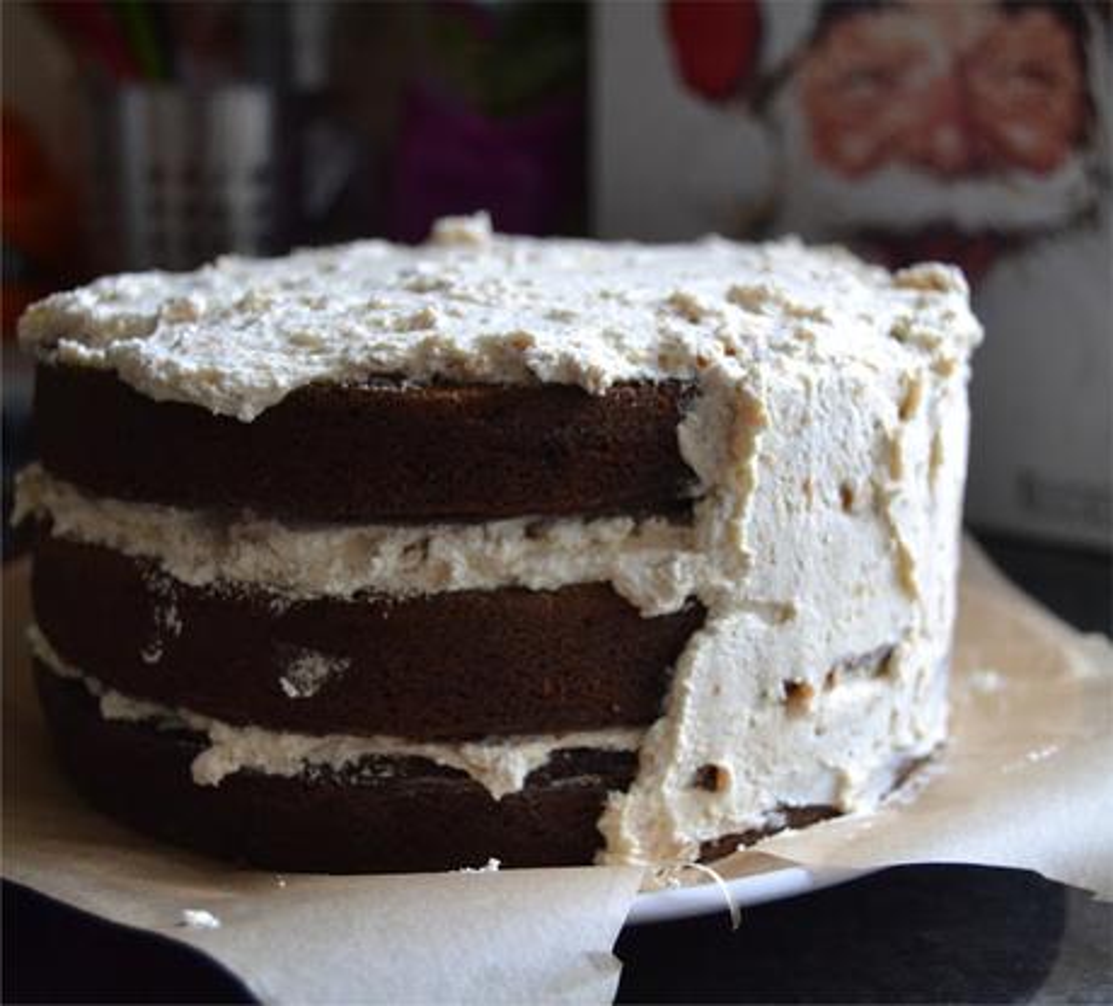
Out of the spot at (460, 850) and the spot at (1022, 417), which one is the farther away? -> The spot at (1022, 417).
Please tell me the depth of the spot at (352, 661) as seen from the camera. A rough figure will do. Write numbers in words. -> Fifty-nine centimetres.
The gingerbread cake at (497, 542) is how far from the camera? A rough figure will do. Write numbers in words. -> Fifty-nine centimetres.
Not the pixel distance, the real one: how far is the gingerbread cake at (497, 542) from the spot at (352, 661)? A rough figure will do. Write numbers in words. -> Four centimetres.
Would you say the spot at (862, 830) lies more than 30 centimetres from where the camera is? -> Yes.
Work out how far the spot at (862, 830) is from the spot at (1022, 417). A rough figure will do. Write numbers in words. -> Twenty-eight centimetres.
